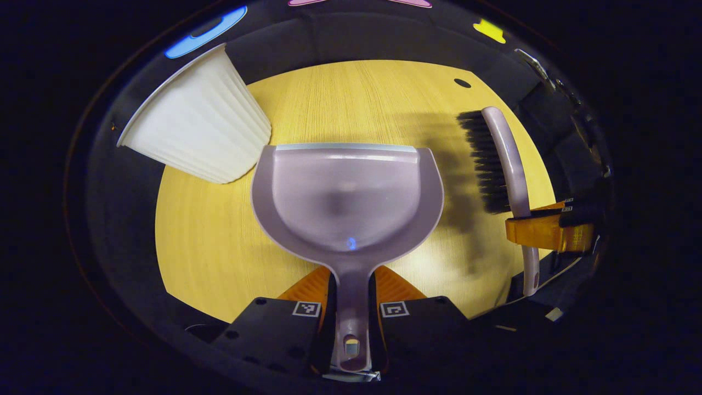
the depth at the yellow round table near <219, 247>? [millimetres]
I'd say 174 millimetres.
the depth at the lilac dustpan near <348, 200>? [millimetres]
I'd say 154 millimetres.
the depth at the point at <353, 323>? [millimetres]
I'd say 90 millimetres.
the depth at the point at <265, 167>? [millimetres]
I'd say 146 millimetres.
